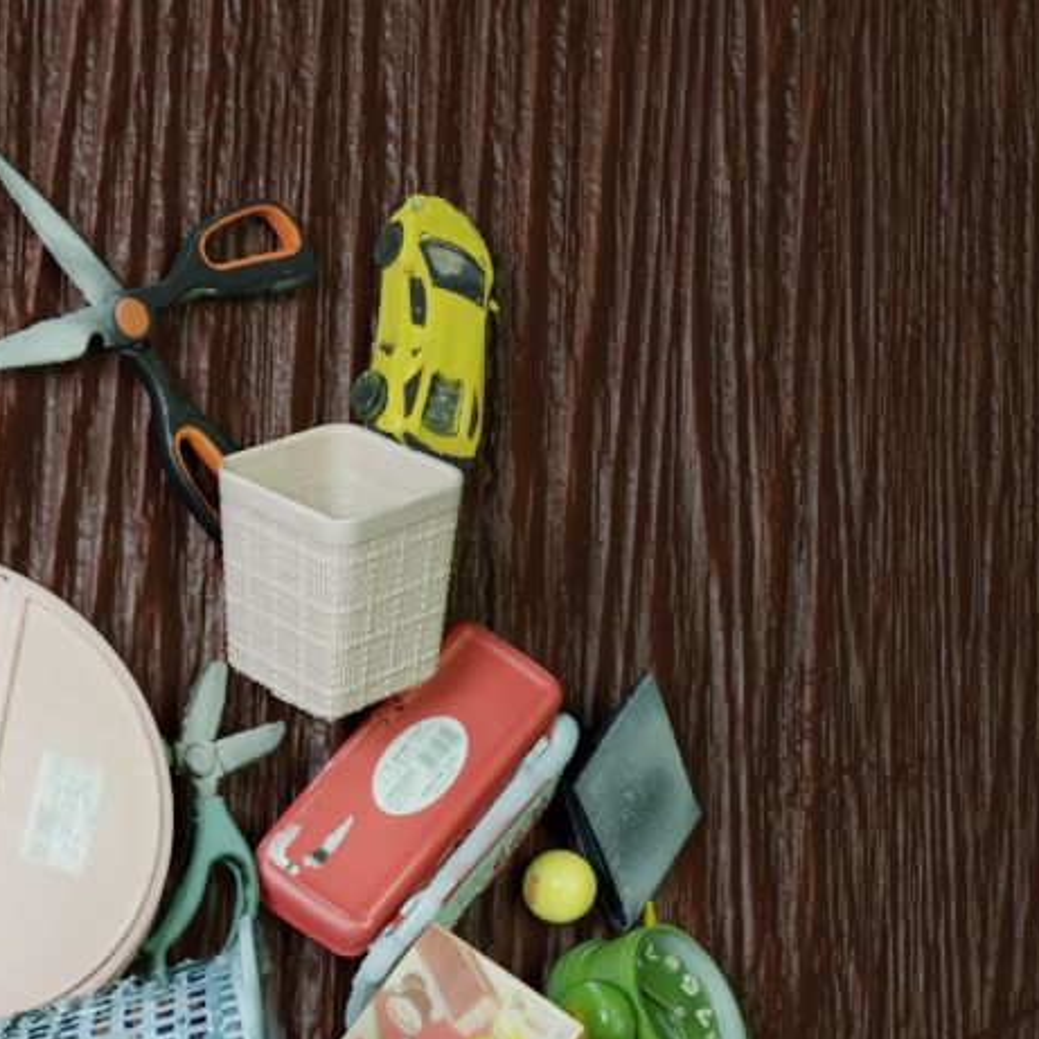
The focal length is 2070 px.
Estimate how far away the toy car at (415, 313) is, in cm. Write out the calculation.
Endpoints: (448, 202), (410, 446)
Physical span ≈ 13.1 cm
Span in the image = √((448 − 410)² + (446 − 202)²) = 247 px
Distance = focal length × physical span ÷ span in the image = 2070 × 13.1 ÷ 247 = 109.8 cm
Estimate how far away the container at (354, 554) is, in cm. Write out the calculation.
Endpoints: (340, 423), (340, 718)
Physical span ≈ 14.2 cm
Span in the image = 718 − 423 = 295 px
Distance = focal length × physical span ÷ span in the image = 2070 × 14.2 ÷ 295 = 99.6 cm
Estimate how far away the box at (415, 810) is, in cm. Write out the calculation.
Endpoints: (533, 659), (303, 935)
Physical span ≈ 18.7 cm
Span in the image = √((533 − 303)² + (935 − 659)²) = 359 px
Distance = focal length × physical span ÷ span in the image = 2070 × 18.7 ÷ 359 = 107.8 cm
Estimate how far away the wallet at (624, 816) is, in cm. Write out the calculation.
Endpoints: (652, 673), (618, 929)
Physical span ≈ 14.7 cm
Span in the image = √((652 − 618)² + (929 − 673)²) = 258 px
Distance = focal length × physical span ÷ span in the image = 2070 × 14.7 ÷ 258 = 117.9 cm
